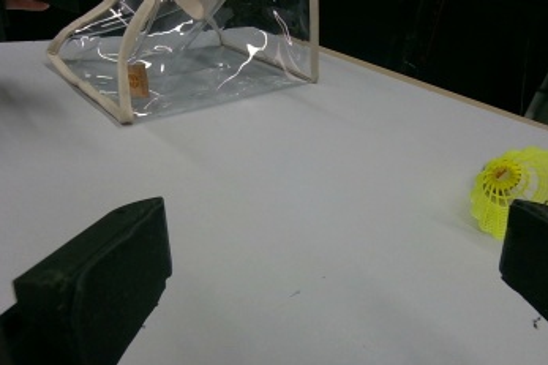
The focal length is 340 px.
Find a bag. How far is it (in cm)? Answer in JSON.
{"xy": [185, 63], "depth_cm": 45.5}
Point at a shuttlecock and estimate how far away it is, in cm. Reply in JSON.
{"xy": [528, 185], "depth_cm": 24.8}
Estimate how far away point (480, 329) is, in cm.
17.4
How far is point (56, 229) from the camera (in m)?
0.198
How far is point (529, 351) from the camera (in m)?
0.167
